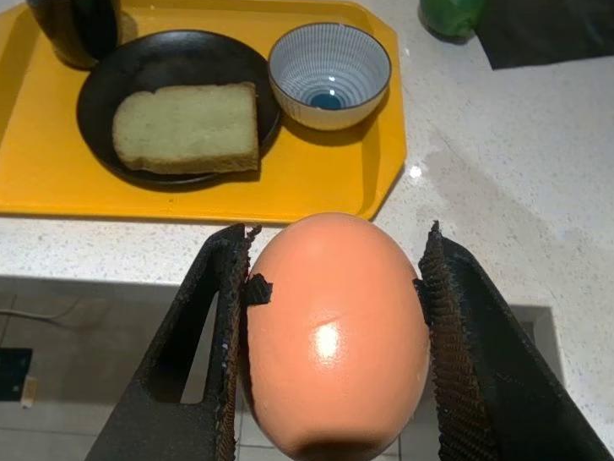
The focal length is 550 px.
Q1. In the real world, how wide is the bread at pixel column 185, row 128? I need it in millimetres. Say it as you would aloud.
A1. one hundred thirty-three millimetres

